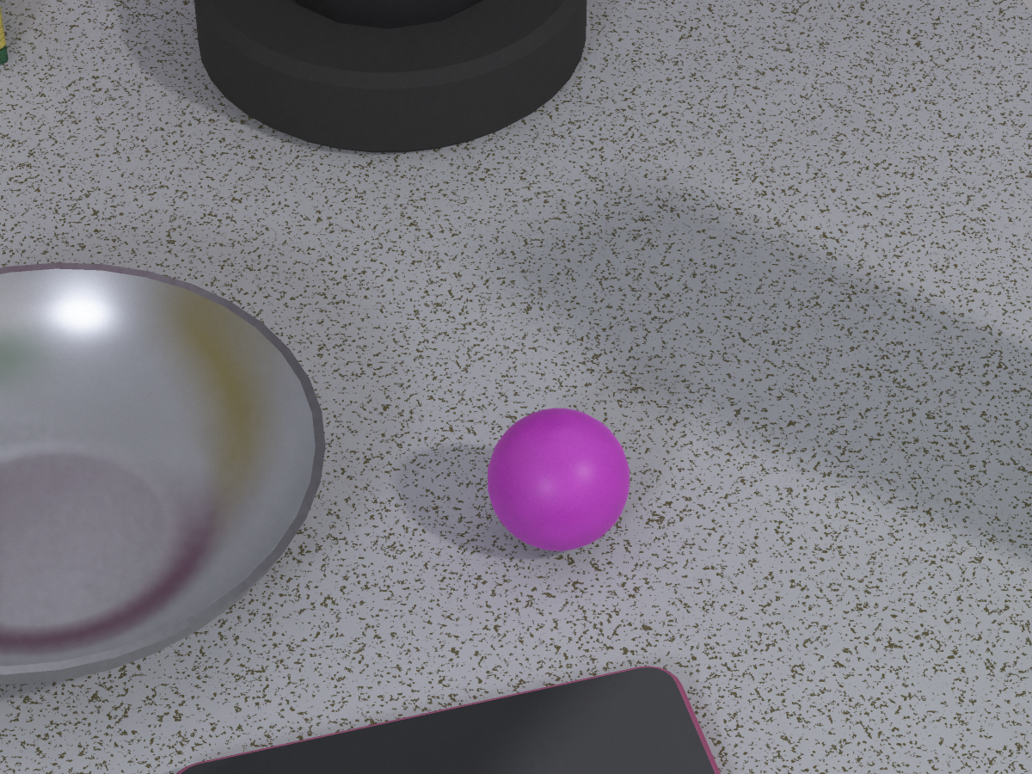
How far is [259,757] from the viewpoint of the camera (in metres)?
0.801

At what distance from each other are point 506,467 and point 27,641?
149 mm

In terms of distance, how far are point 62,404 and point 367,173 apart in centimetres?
15.6

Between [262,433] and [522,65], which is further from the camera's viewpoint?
[522,65]

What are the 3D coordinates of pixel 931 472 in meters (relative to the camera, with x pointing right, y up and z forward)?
(0.129, -0.027, 0.895)

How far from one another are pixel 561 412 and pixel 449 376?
80mm

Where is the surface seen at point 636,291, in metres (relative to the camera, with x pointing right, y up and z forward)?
(0.040, 0.032, 0.957)

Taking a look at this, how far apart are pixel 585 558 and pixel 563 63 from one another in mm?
229

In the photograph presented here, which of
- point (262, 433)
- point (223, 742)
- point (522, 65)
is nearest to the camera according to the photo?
point (223, 742)

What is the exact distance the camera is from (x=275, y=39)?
1.000m

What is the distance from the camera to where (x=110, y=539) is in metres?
0.867

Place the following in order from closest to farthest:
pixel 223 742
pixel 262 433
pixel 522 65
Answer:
1. pixel 223 742
2. pixel 262 433
3. pixel 522 65

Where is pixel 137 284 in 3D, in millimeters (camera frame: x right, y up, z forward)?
(-119, 32, 902)

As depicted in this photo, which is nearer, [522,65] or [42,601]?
[42,601]

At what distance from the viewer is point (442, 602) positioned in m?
0.854

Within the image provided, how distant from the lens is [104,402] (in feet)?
2.964

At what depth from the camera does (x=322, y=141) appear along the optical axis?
3.301ft

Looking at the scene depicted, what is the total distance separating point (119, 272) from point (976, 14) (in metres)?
0.356

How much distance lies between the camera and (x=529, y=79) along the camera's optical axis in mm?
1009

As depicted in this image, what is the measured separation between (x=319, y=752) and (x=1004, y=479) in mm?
237

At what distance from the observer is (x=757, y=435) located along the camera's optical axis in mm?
907

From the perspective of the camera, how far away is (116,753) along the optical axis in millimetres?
812
